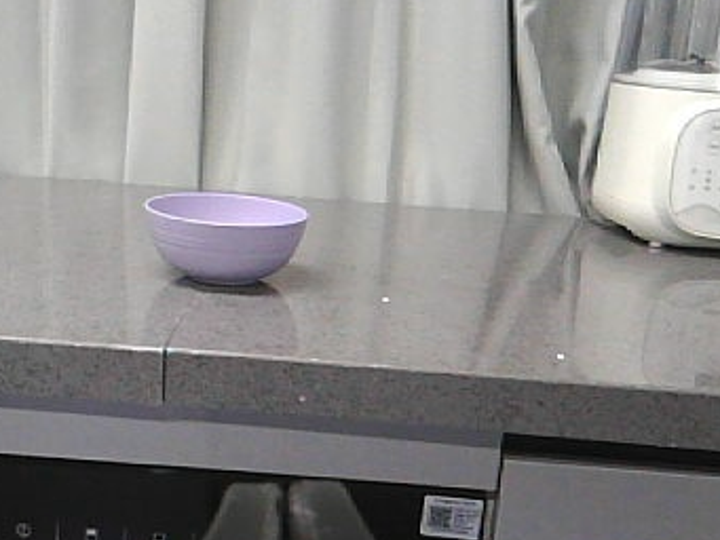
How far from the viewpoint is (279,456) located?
71.0 centimetres

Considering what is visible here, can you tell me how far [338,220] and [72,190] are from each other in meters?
0.32

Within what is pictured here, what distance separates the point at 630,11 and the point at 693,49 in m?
0.10

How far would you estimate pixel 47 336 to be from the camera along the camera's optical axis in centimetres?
68.6

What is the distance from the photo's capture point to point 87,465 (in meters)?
0.71

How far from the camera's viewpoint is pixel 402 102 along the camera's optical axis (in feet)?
4.28

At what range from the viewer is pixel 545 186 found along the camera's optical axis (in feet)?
4.33

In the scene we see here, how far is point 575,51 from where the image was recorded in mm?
1315

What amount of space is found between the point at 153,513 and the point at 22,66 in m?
0.75

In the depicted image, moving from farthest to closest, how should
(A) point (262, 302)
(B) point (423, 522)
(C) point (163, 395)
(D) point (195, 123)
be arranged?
(D) point (195, 123), (A) point (262, 302), (B) point (423, 522), (C) point (163, 395)

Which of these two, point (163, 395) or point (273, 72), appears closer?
point (163, 395)

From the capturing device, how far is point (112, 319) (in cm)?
72.9

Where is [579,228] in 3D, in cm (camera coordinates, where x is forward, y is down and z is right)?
(123.5, -4.7, 25.1)

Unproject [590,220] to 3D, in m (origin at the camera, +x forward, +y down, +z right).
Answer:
(1.288, -0.059, 0.274)

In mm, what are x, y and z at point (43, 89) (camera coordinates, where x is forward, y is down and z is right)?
(1285, -222, -389)

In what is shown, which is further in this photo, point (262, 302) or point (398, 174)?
point (398, 174)

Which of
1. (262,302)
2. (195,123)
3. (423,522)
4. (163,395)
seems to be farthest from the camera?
(195,123)

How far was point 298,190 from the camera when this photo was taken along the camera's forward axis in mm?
1312

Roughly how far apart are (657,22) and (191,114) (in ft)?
1.80

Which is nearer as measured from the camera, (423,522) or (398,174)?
(423,522)

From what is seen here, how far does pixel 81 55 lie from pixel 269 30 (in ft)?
0.75

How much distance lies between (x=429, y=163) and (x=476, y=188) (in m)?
0.07

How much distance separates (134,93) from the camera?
1.27 meters
